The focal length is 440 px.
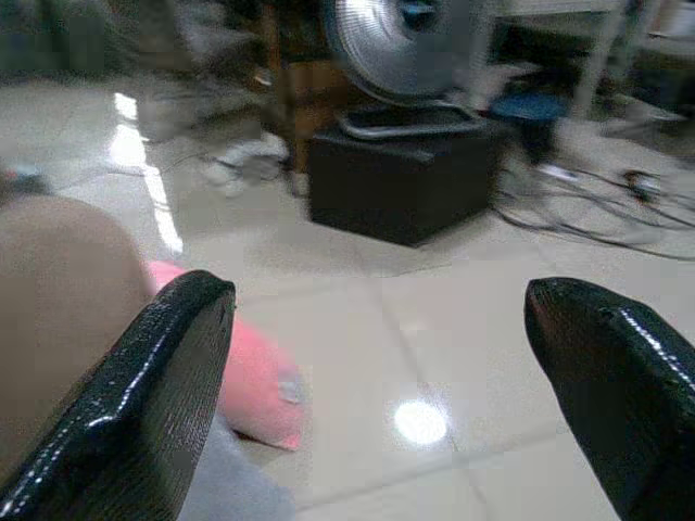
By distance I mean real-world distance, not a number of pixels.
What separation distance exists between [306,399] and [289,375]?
7.0cm

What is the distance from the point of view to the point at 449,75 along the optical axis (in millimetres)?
1135

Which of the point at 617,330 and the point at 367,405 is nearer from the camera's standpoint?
the point at 617,330

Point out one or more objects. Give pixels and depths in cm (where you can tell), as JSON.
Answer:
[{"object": "pink pillow", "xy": [249, 381], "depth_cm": 76.4}, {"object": "sofa", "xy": [64, 294]}]

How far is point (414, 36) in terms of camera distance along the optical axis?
3.543 feet

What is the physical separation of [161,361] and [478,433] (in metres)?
0.915

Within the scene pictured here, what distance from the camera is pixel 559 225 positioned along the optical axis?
1.379 meters

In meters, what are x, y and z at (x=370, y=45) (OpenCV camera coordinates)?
(0.058, -0.531, 1.093)

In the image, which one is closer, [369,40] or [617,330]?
[617,330]

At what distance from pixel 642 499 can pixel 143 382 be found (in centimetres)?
7.9

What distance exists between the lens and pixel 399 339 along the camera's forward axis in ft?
3.389

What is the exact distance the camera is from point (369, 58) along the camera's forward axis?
110.3 cm

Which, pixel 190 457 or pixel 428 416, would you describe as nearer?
pixel 190 457

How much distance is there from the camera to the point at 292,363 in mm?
972

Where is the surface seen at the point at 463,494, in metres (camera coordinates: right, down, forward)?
(0.208, 0.425, 0.786)

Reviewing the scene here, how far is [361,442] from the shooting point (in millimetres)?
853

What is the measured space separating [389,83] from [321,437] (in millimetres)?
865

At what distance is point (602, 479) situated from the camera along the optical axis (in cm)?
7.9
